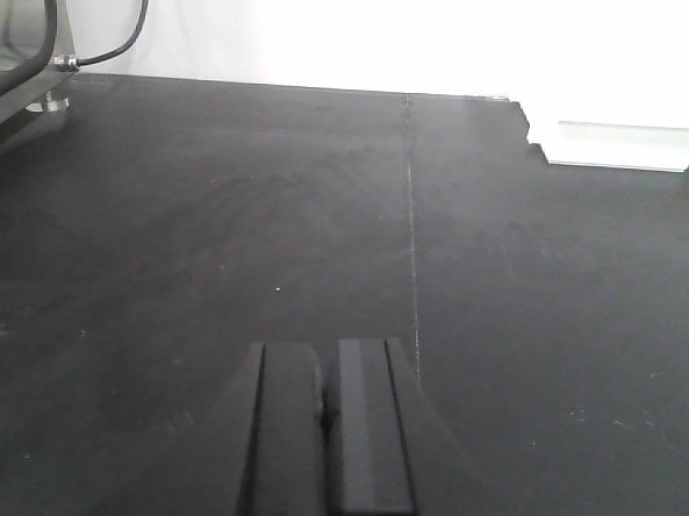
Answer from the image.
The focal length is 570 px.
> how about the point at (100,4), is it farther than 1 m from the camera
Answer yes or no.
no
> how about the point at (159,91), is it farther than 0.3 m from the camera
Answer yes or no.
yes
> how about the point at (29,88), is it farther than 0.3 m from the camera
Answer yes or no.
yes
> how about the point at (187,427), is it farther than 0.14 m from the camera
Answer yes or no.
yes
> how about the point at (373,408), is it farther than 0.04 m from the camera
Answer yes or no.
yes
